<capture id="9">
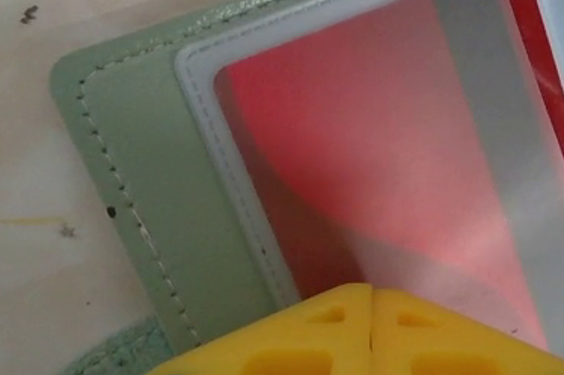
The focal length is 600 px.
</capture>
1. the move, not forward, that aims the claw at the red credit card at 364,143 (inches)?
0.1 in to the left / 0.9 in up.
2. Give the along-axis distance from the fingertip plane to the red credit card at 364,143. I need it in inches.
0.6 in.
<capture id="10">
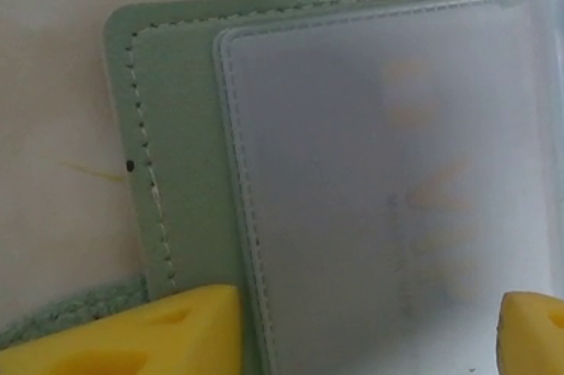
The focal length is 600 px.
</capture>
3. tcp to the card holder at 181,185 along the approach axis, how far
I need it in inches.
0.2 in.
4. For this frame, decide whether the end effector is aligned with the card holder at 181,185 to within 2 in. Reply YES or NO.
YES.
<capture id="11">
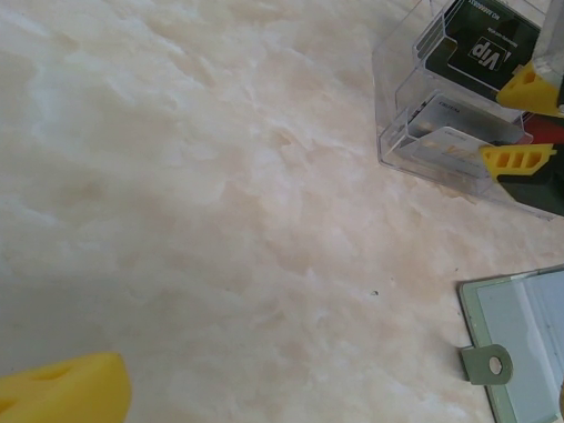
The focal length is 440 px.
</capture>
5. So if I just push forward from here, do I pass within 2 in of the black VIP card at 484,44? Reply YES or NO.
NO.
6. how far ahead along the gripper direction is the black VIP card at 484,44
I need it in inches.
9.7 in.
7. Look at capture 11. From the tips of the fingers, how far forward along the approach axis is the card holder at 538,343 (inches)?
7.0 in.
